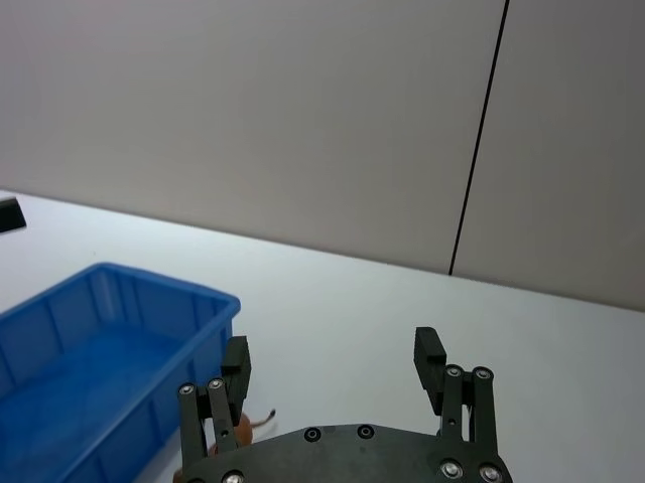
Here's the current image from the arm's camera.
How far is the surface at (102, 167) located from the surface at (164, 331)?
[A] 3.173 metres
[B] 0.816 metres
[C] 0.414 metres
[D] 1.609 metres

C

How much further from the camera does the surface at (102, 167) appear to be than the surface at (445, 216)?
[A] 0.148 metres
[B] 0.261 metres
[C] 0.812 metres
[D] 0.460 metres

A

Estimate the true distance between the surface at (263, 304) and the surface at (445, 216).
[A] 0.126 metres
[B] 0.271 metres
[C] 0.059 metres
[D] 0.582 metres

B

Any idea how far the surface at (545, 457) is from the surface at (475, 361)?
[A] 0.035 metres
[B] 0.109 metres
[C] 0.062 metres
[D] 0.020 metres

B

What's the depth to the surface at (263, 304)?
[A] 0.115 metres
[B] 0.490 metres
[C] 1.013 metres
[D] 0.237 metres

B

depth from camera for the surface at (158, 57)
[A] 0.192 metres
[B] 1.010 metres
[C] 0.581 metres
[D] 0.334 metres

C

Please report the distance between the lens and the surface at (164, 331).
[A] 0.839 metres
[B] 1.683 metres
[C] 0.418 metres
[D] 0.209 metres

C

